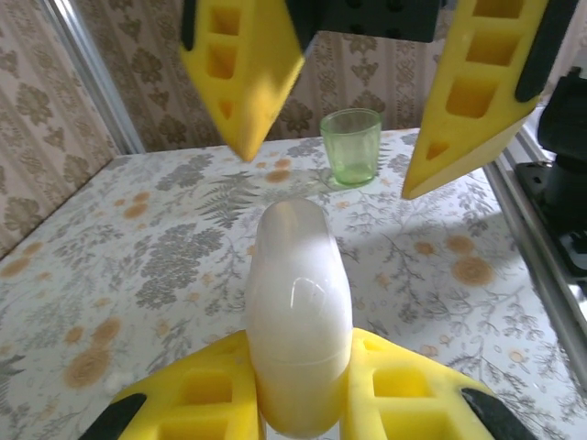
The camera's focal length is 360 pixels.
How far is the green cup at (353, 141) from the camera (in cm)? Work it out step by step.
True span ≈ 10.8 cm
Edge pixels: (347, 109), (362, 183)
Apparent span = √((362 − 347)² + (183 − 109)²) = 76 px
Distance = focal length × true span / apparent span = 360 × 10.8 / 76 = 51.2 cm
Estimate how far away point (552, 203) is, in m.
0.391
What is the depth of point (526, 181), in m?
0.443
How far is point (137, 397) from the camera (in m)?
0.063
